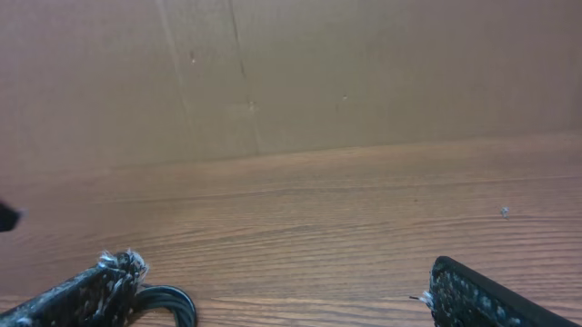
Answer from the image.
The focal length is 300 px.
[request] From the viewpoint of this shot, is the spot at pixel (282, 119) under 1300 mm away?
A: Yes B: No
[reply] A
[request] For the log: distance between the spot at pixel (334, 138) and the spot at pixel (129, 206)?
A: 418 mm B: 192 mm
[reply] A
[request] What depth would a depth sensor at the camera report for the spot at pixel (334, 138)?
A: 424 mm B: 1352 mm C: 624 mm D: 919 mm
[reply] C
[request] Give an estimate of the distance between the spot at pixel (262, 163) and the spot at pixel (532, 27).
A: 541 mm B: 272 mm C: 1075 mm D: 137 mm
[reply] A
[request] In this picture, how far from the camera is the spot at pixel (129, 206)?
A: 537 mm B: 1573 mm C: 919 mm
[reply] A
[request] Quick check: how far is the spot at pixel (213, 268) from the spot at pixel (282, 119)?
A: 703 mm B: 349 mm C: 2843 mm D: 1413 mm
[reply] B
